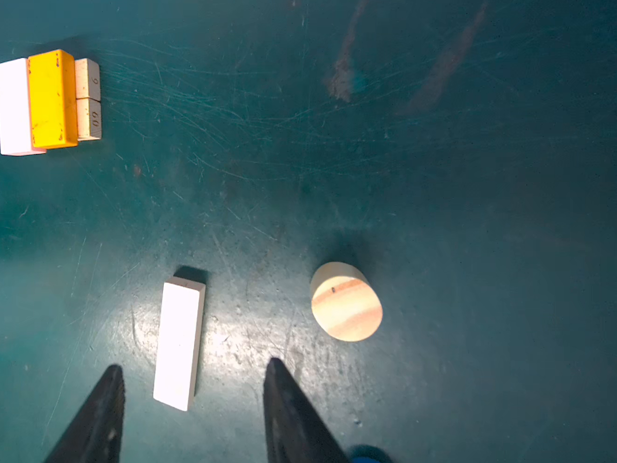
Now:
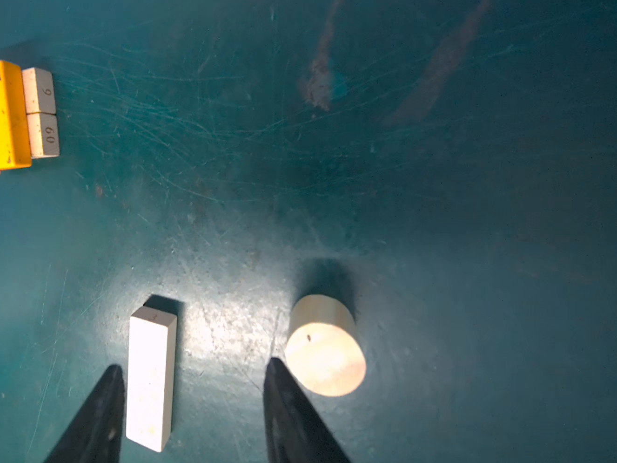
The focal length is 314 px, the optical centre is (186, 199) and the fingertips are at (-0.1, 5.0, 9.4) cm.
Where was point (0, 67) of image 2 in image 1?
[59, 55]
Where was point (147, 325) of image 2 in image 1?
[180, 290]
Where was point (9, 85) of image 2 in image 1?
[65, 72]
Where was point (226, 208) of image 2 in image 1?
[255, 186]
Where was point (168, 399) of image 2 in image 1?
[195, 363]
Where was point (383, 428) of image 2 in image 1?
[393, 381]
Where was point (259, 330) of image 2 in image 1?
[281, 296]
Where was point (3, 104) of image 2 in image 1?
[59, 87]
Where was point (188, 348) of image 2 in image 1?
[214, 316]
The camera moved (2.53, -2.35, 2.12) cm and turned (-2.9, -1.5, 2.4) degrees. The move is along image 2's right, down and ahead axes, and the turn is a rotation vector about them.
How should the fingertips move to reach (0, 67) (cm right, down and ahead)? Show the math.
In image 1: (59, 55)
Lens distortion: small
Without the rotation = (59, 55) rotated by (2.9, 1.5, -2.4) degrees = (59, 42)
Disparity in x = 59 − 0 = 59 px
Pixels from centre = 59 − 186 = -127 px
Depth = (focal length × move right − pixels from centre × move ahead) / disparity = (314 × 2.53 − (-127) × 2.12) / 59 = (794.42 − (-269.24)) / 59 = 1063.66 / 59 = 18.0 cm
Right of the camera ≈ -10.7 cm
Down from the camera ≈ -7.1 cm
From the fingertips = (right, down, depth) − fingertips = (-10.7, -7.1, 18.0) − (-0.1, 5.0, 9.4) = (-10.6, -12.1, 8.6) cm
Between the fingers? no
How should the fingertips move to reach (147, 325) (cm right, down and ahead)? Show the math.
In image 1: (180, 290)
Lens distortion: small
Without the rotation = (180, 290) rotated by (2.9, 1.5, -2.4) degrees = (192, 273)
Disparity in y = 273 − 325 = -52 px
Pixels from centre = 273 − 199 = 74 px
Depth = (focal length × move down − pixels from centre × move ahead) / disparity = (314 × (-2.35) − 74 × 2.12) / (-52) = (-737.9 − 156.88) / (-52) = -894.78 / (-52) = 17.2 cm
Right of the camera ≈ -2.1 cm
Down from the camera ≈ 6.5 cm
From the fingertips = (right, down, depth) − fingertips = (-2.1, 6.5, 17.2) − (-0.1, 5.0, 9.4) = (-2.0, 1.5, 7.8) cm
Between the fingers? no
